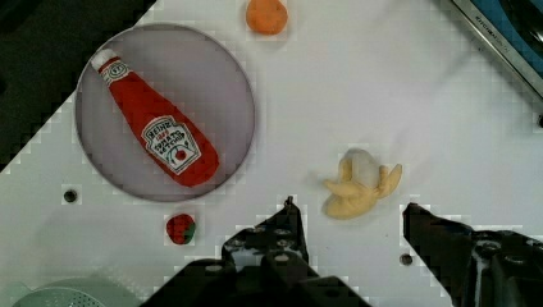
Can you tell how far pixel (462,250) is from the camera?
Somewhere near 13.2 cm.
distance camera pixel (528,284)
Around 9.2 cm.
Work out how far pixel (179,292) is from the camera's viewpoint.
It's roughly 9.2 cm from the lens.
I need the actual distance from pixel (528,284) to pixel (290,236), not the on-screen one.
They're about 6.5 cm apart.
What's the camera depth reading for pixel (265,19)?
Depth: 55.3 cm.
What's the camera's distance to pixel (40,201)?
Close to 56.9 cm.
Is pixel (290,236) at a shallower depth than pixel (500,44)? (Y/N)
Y.
